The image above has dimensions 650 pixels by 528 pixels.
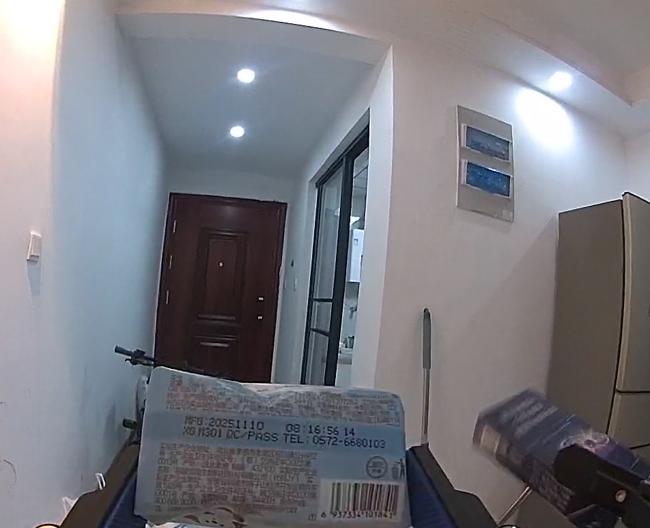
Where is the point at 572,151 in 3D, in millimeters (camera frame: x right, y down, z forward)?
(1394, -691, 2023)

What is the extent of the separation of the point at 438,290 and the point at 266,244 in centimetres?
278.6

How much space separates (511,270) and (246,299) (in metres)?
2.889

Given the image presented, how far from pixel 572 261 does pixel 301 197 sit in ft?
8.274

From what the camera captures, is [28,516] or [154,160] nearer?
[28,516]

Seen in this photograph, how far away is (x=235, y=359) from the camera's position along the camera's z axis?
407.1cm

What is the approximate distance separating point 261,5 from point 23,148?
4.030ft

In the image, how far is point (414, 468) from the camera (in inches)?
3.87

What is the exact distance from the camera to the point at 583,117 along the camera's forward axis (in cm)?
209.5

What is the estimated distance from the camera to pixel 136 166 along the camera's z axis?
2.500 metres

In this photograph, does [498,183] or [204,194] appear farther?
[204,194]

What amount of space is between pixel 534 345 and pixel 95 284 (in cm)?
216.3

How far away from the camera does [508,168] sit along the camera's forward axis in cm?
186.1

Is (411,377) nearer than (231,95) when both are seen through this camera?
Yes

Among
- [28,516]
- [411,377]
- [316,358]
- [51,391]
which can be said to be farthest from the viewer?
[316,358]

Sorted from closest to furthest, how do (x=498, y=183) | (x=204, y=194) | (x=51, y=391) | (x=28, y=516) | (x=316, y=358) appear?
(x=28, y=516) → (x=51, y=391) → (x=498, y=183) → (x=316, y=358) → (x=204, y=194)

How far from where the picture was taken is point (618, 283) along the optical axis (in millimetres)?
1480

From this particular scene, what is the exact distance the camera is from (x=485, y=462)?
1.698 metres

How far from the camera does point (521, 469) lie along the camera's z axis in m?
0.173

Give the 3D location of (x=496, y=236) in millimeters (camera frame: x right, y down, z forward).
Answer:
(778, -147, 1810)

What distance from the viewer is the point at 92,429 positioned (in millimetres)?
1797

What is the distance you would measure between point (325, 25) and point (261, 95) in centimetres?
90.8

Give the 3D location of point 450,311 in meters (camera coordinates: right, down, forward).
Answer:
(0.534, 0.187, 1.714)
